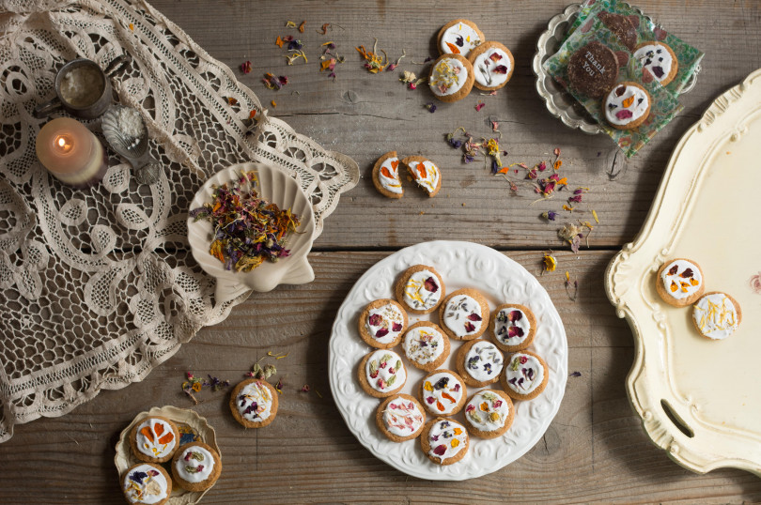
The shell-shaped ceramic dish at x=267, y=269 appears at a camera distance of 0.869 metres.
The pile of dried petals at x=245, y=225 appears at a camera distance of 0.855 metres.
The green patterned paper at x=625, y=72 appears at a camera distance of 0.902 metres.
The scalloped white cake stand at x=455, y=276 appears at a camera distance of 0.899 metres.
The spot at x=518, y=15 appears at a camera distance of 0.936 metres.
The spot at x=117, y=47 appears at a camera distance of 0.886 metres.
